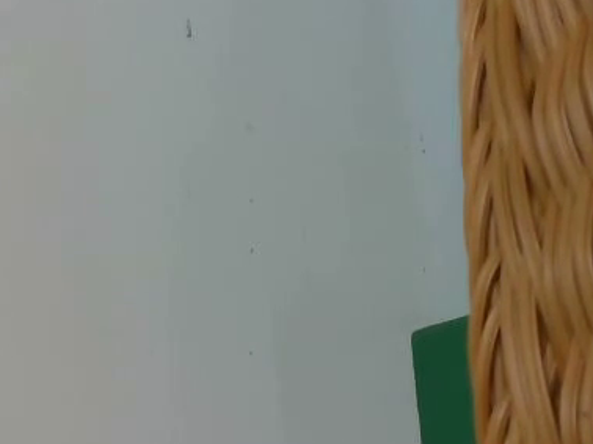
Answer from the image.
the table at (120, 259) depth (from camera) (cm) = 31.0
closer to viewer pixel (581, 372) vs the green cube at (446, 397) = pixel (581, 372)
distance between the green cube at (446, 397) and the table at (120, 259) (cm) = 12.3
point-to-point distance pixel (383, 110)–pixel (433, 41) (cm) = 5.0
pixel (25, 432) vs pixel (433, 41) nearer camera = pixel (25, 432)
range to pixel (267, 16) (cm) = 37.5
